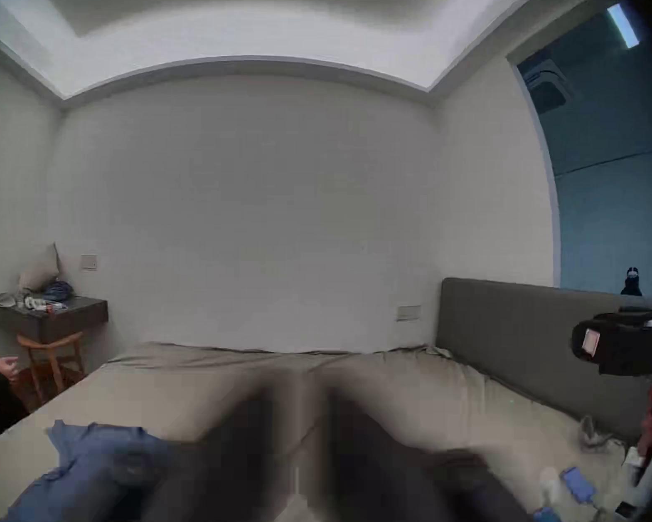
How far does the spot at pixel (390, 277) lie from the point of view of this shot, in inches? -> 57.5 in
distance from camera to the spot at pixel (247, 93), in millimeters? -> 1262 mm
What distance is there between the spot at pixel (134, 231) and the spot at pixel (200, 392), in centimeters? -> 106.0 cm
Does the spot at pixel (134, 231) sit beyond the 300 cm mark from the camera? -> no
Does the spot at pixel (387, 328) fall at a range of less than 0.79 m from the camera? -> no
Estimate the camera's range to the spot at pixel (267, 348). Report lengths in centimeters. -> 130.2 cm
